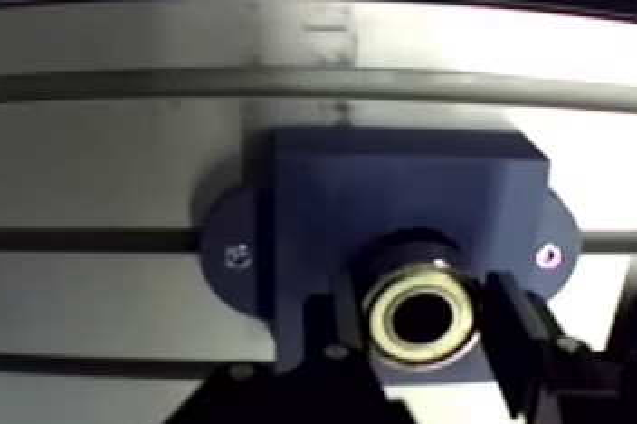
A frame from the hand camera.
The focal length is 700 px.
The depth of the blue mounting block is eighteen centimetres.
